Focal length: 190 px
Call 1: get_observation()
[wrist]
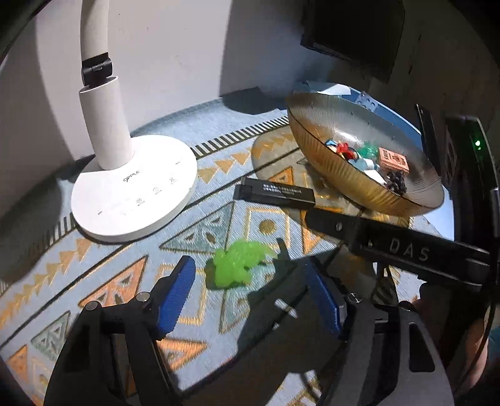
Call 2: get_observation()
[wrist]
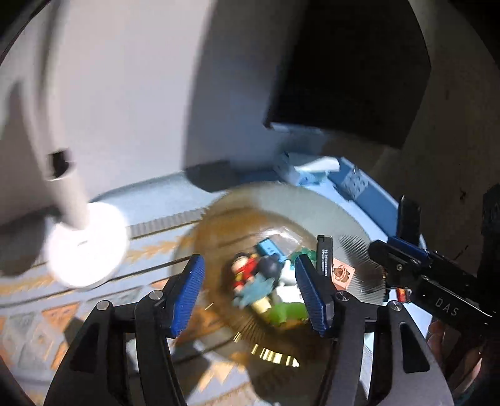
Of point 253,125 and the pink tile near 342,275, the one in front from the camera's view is the pink tile near 342,275.
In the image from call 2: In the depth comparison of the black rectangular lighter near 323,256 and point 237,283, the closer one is point 237,283.
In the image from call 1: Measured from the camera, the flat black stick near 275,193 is 19cm away.
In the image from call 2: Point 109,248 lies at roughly 21cm from the camera.
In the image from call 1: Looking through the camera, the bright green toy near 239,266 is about 15cm away.
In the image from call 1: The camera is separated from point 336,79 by 53cm.
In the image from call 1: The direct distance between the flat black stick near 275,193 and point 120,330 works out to 17cm.
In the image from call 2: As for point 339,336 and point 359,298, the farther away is point 359,298.
